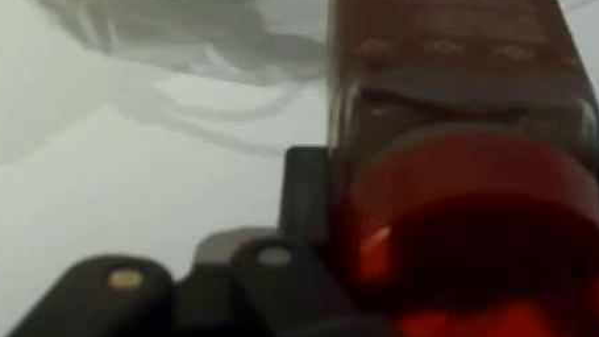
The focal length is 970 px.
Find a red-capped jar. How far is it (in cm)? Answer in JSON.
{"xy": [478, 253], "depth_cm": 13.6}
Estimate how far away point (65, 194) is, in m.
0.52
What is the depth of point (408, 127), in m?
0.15
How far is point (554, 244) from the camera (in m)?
0.14
